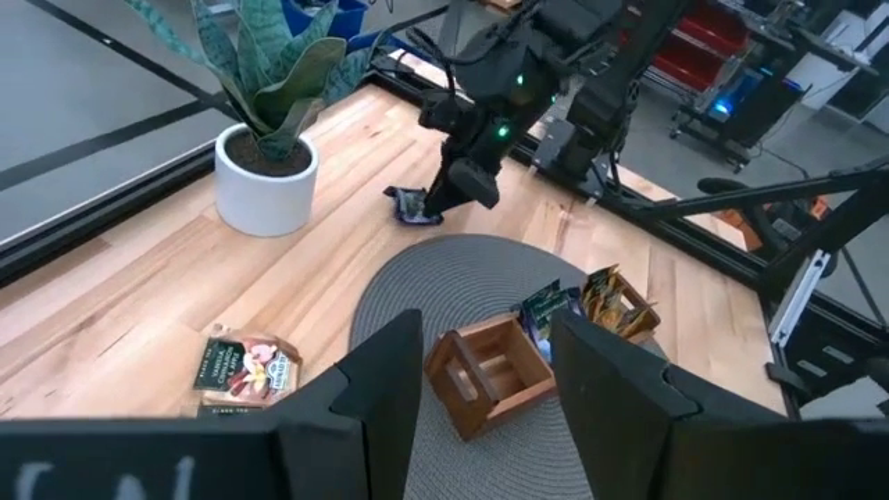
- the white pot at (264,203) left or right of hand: left
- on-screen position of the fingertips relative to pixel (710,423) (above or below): above
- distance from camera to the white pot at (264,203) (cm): 42.4
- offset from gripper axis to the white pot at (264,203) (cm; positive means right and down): (-18.5, 4.4)
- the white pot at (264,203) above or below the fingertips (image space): above
